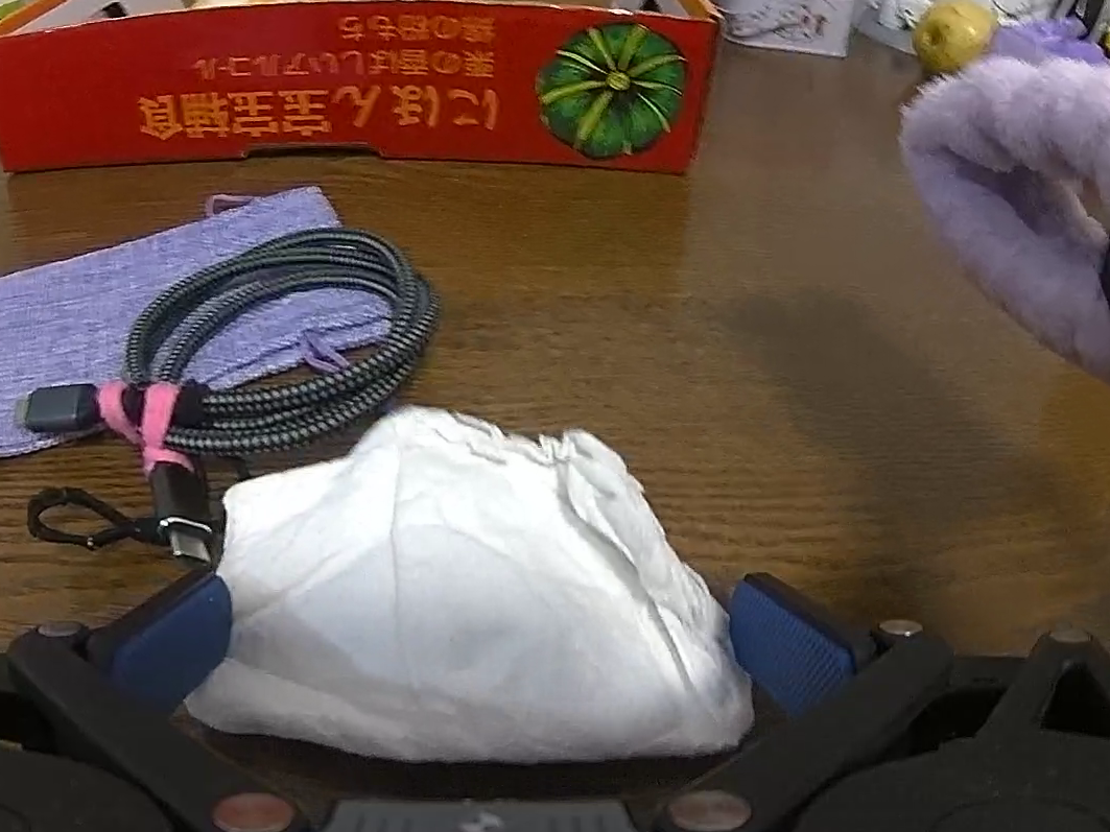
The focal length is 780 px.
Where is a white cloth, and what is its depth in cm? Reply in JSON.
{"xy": [462, 587], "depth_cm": 12.1}
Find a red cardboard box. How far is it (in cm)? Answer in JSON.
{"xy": [566, 45], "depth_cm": 27.5}
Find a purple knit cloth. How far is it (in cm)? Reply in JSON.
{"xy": [49, 324], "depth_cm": 22.2}
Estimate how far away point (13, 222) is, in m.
0.28
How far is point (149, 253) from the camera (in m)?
0.25
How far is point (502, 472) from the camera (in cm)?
13.6
